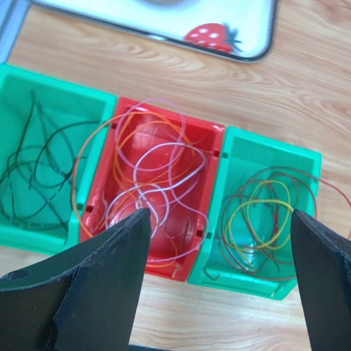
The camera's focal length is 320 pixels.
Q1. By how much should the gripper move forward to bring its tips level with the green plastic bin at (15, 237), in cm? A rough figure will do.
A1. 8

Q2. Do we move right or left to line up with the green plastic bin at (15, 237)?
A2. left

